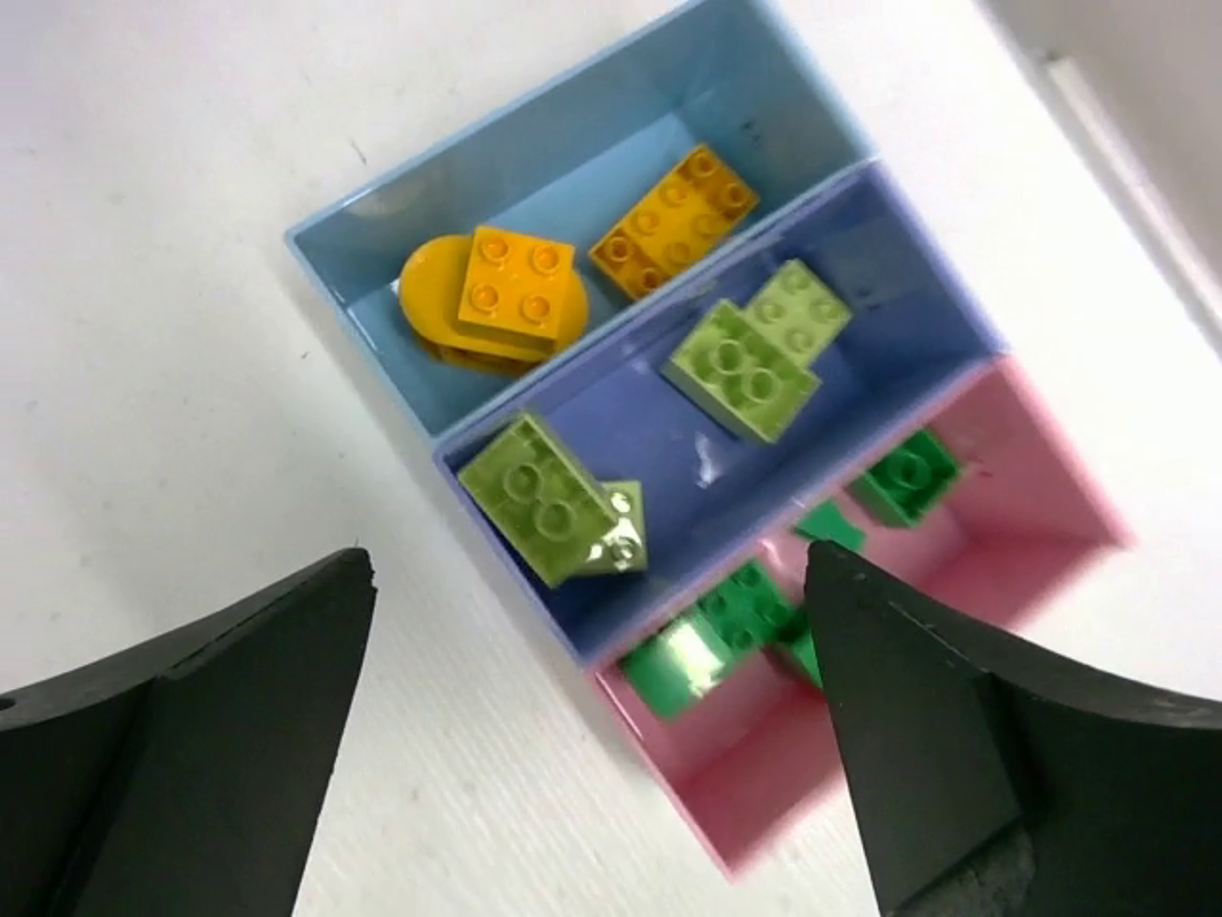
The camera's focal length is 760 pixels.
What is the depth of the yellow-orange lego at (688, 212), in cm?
29.7
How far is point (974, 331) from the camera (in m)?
0.24
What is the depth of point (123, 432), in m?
0.27
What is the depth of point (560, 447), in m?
0.25
